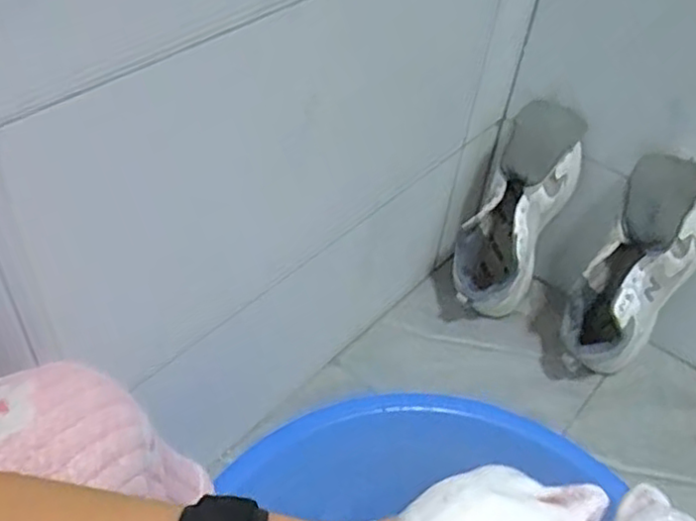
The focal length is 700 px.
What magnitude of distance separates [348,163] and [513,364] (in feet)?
1.383

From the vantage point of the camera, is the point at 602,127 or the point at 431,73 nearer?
the point at 431,73

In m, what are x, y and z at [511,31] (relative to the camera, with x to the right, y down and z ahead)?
(0.197, -0.277, 0.845)

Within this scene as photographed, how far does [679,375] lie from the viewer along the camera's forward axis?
96.5cm

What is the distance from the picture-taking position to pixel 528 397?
3.194 ft

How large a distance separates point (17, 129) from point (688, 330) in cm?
83.7

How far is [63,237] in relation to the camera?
79.8cm

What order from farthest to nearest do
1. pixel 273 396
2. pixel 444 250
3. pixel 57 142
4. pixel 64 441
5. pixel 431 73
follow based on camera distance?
pixel 444 250
pixel 273 396
pixel 431 73
pixel 57 142
pixel 64 441

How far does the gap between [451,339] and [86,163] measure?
55.2cm

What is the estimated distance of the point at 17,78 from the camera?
1.835 feet

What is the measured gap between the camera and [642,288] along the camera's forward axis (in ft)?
2.904

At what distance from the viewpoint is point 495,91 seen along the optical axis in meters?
0.908

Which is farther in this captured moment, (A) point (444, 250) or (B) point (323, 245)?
(A) point (444, 250)

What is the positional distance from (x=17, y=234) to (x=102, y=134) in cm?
16.4

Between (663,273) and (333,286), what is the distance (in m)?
0.417

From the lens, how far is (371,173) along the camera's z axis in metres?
0.778

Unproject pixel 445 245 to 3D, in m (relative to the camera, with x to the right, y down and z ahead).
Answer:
(0.143, -0.023, 1.028)

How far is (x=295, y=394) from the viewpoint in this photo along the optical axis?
0.913m

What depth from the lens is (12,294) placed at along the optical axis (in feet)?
2.739

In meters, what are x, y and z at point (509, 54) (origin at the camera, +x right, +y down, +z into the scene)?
(0.202, -0.258, 0.876)

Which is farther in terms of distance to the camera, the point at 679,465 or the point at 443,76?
the point at 679,465

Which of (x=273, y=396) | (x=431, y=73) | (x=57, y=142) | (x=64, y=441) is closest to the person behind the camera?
(x=64, y=441)

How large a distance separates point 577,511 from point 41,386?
0.262m
